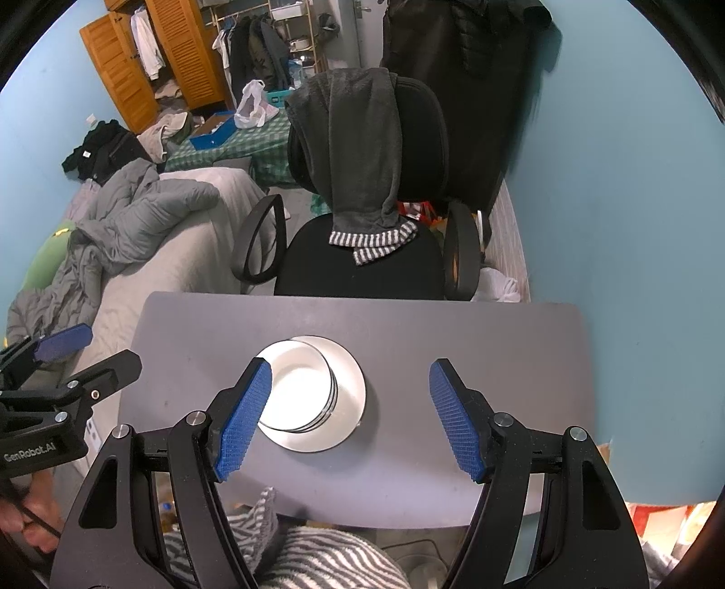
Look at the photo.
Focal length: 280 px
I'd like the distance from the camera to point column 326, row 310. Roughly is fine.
Around 0.47 m.

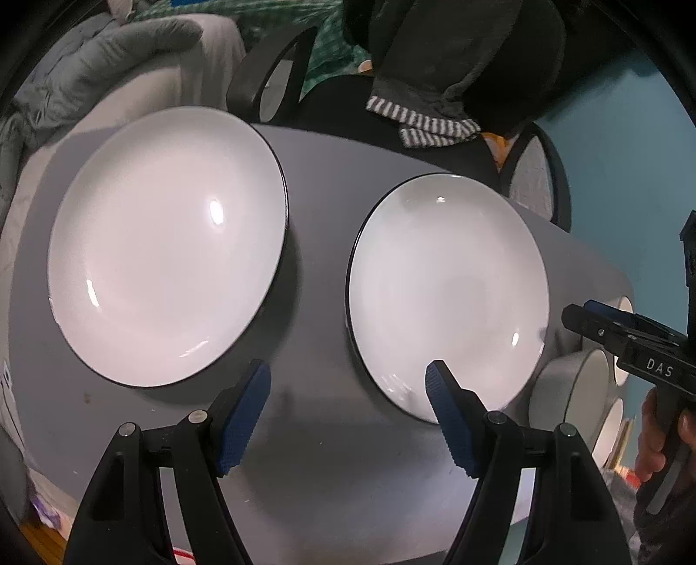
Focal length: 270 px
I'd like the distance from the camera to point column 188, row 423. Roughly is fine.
Around 0.06 m.

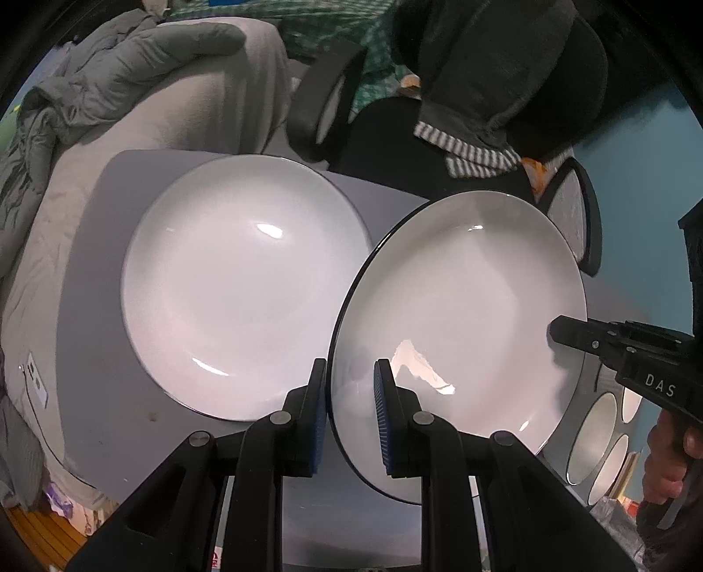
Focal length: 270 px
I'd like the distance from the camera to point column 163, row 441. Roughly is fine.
Around 0.17 m.

